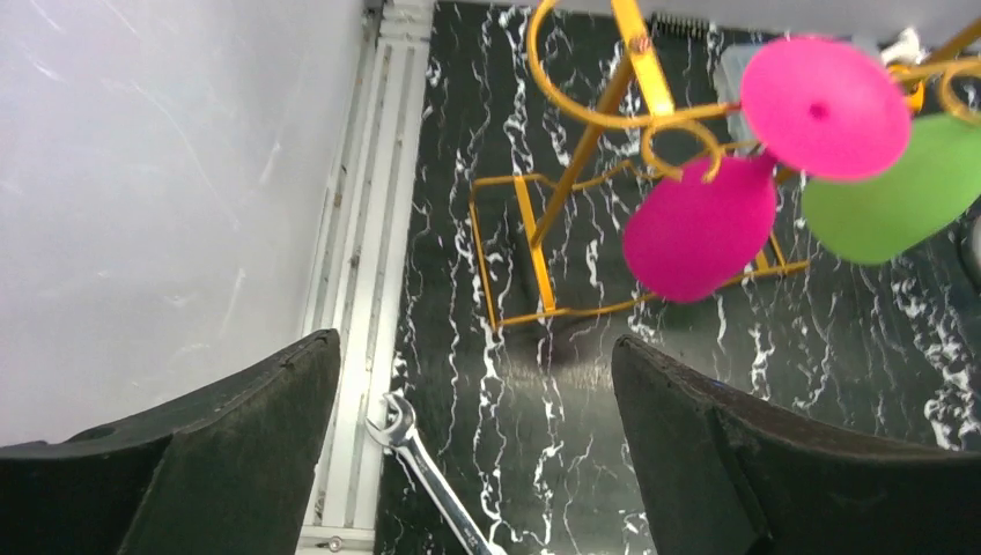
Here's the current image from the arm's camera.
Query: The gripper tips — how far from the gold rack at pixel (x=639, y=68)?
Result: 0.159 m
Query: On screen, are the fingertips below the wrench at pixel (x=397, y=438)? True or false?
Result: false
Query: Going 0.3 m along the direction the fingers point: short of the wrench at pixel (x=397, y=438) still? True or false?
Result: false
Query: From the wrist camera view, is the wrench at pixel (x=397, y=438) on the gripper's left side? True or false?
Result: true
